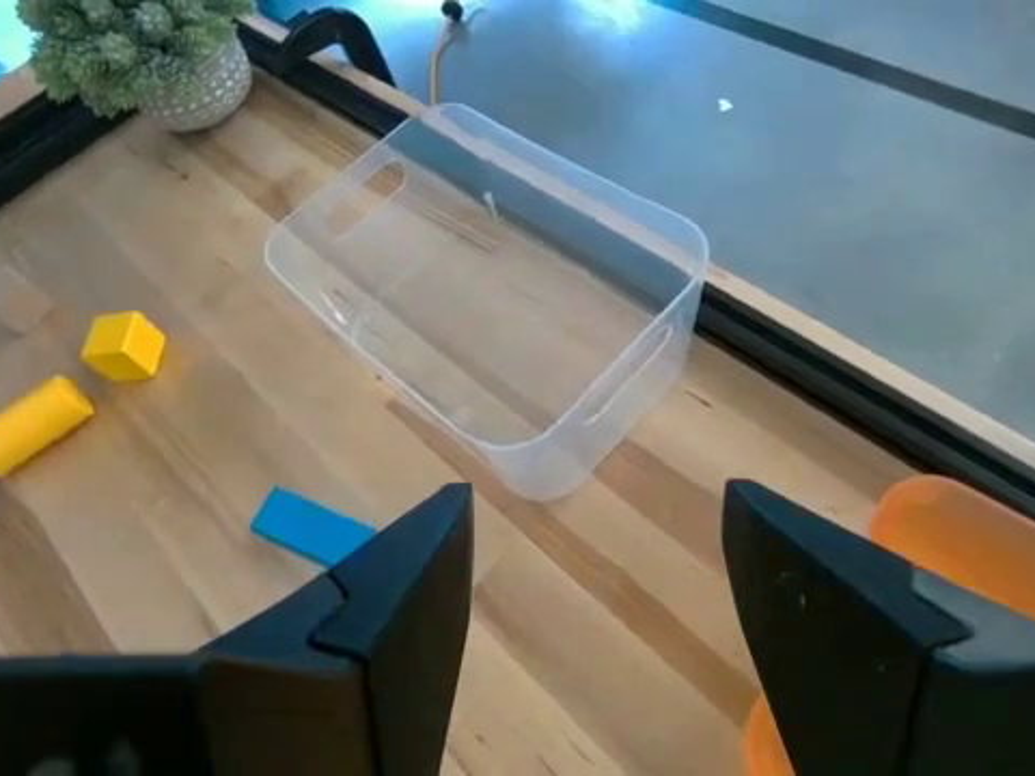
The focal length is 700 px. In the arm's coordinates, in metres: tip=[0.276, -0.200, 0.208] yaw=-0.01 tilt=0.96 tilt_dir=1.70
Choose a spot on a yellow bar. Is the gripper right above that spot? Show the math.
Yellow bar: at (48, 410)
Going straight down, the gripper lands at: (668, 721)
Gap right in the picture ~ -0.341 m
Gap up in the picture ~ 0.167 m
Picture right, in the arm's axes = (cos(yaw), sin(yaw)) = (cos(-0.01), sin(-0.01)) = (1.000, -0.010)
Picture up, in the arm's axes = (-sin(yaw), cos(yaw)) = (0.010, 1.000)
Move = gap right * picture right + gap up * picture up = -0.341 * (1.000, -0.010) + 0.167 * (0.010, 1.000) = (-0.339, 0.170) m
Goal = tip + move = (0.276, -0.200) + (-0.339, 0.170) = (-0.063, -0.030) m
Distance to move = sqrt((-0.339)**2 + 0.170**2) = 0.379 m
Lined up (within 0.02 m)? 0.379 >= 0.02, so no
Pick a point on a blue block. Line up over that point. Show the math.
Blue block: at (302, 527)
Going straight down, the gripper lands at: (668, 721)
Gap right in the picture ~ -0.170 m
Gap up in the picture ~ 0.089 m
Picture right, in the arm's axes = (cos(yaw), sin(yaw)) = (cos(-0.01), sin(-0.01)) = (1.000, -0.010)
Picture up, in the arm's axes = (-sin(yaw), cos(yaw)) = (0.010, 1.000)
Move = gap right * picture right + gap up * picture up = -0.170 * (1.000, -0.010) + 0.089 * (0.010, 1.000) = (-0.169, 0.091) m
Goal = tip + move = (0.276, -0.200) + (-0.169, 0.091) = (0.107, -0.109) m
Distance to move = sqrt((-0.169)**2 + 0.091**2) = 0.192 m
Already lined up (within 0.02 m)? 0.192 >= 0.02, so no
